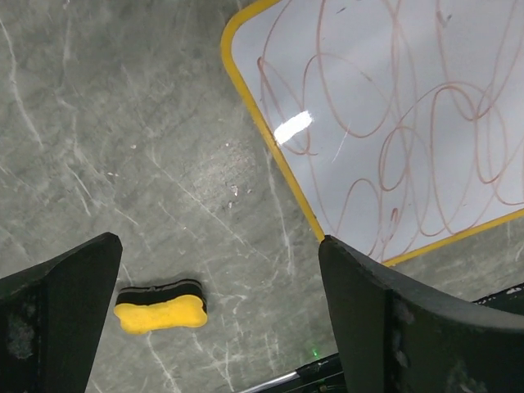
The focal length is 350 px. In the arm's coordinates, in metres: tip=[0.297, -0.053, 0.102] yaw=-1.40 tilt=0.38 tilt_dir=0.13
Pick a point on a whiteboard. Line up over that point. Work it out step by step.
Whiteboard: at (413, 96)
Spot straight below the gripper: (222, 156)
Offset right in the image: about 0.114 m
Offset up in the image: about 0.039 m
Image right, in the arm's axes = (cos(yaw), sin(yaw)) = (cos(-1.40), sin(-1.40)) = (0.170, -0.985)
Image up, in the arm's axes = (-sin(yaw), cos(yaw)) = (0.985, 0.170)
Move = offset right * image right + offset up * image up = 0.114 * (0.170, -0.985) + 0.039 * (0.985, 0.170) = (0.058, -0.106) m
Goal = tip + move = (0.297, -0.053) + (0.058, -0.106) = (0.355, -0.159) m
Distance to move = sqrt(0.058^2 + (-0.106)^2) = 0.121 m
Lined up to begin with (within 0.02 m)? 0.121 >= 0.02, so no
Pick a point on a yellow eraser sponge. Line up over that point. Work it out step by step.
Yellow eraser sponge: at (167, 306)
Spot straight below the gripper: (222, 156)
Offset right in the image: about -0.043 m
Offset up in the image: about -0.122 m
Image right, in the arm's axes = (cos(yaw), sin(yaw)) = (cos(-1.40), sin(-1.40)) = (0.170, -0.985)
Image up, in the arm's axes = (-sin(yaw), cos(yaw)) = (0.985, 0.170)
Move = offset right * image right + offset up * image up = -0.043 * (0.170, -0.985) + (-0.122) * (0.985, 0.170) = (-0.127, 0.022) m
Goal = tip + move = (0.297, -0.053) + (-0.127, 0.022) = (0.170, -0.031) m
Distance to move = sqrt((-0.127)^2 + 0.022^2) = 0.129 m
Lined up to begin with (within 0.02 m)? 0.129 >= 0.02, so no
